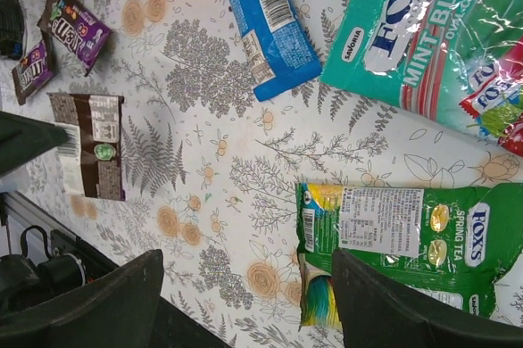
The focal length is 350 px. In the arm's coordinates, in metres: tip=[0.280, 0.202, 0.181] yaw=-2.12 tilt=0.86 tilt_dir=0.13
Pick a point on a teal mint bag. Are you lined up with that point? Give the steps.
Teal mint bag: pixel (448, 58)
Where the gripper would land, going straight down: (364, 199)
Gap right in the picture ≈ 0.048 m
Gap up in the picture ≈ 0.095 m
Picture right, in the arm's axes = (cos(yaw), sin(yaw)) = (cos(-2.12), sin(-2.12)) = (-0.522, -0.853)
Picture up, in the arm's axes = (-sin(yaw), cos(yaw)) = (0.853, -0.522)
Move = gap right · picture right + gap up · picture up = 0.048 · (-0.522, -0.853) + 0.095 · (0.853, -0.522) = (0.056, -0.091) m
New position = tip + move = (0.280, 0.202) + (0.056, -0.091) = (0.336, 0.111) m
Length of the move = √(0.056² + (-0.091)²) = 0.107 m
Lined up (within 0.02 m)? 0.107 ≥ 0.02, so no
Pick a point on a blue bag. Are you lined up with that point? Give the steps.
Blue bag: pixel (283, 61)
Where the gripper would land, going straight down: (364, 199)
Gap right in the picture ≈ -0.074 m
Gap up in the picture ≈ 0.106 m
Picture right, in the arm's axes = (cos(yaw), sin(yaw)) = (cos(-2.12), sin(-2.12)) = (-0.522, -0.853)
Picture up, in the arm's axes = (-sin(yaw), cos(yaw)) = (0.853, -0.522)
Move = gap right · picture right + gap up · picture up = -0.074 · (-0.522, -0.853) + 0.106 · (0.853, -0.522) = (0.129, 0.008) m
New position = tip + move = (0.280, 0.202) + (0.129, 0.008) = (0.409, 0.210) m
Length of the move = √(0.129² + 0.008²) = 0.129 m
Lined up (within 0.02 m)? 0.129 ≥ 0.02, so no
